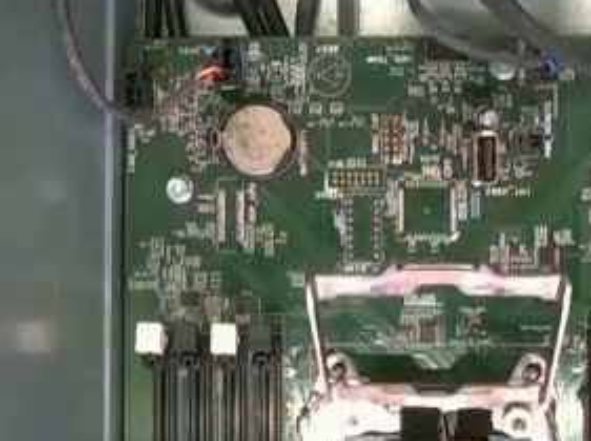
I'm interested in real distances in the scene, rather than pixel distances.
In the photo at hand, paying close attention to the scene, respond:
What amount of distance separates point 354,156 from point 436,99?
2.9cm

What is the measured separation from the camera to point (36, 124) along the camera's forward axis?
203 millimetres

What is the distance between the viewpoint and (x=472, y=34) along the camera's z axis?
237mm

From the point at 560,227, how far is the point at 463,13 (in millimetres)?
70

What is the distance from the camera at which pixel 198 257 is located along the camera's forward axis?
9.87 inches

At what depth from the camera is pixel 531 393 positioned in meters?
0.232

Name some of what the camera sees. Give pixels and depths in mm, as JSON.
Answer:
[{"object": "cpu cover", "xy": [440, 288], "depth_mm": 241}]

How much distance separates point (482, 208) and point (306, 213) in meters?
0.051

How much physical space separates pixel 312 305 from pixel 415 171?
48 mm

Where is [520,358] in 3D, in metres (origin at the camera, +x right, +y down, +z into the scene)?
(0.064, 0.039, 0.239)

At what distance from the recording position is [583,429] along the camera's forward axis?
0.775ft

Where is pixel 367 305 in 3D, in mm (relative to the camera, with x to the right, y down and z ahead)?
(21, 24, 244)

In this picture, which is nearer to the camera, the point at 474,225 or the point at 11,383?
the point at 11,383

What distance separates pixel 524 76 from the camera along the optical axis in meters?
0.233

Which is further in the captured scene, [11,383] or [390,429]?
[390,429]

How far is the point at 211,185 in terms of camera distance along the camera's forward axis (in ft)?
0.816

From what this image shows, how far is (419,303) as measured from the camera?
24.2 centimetres
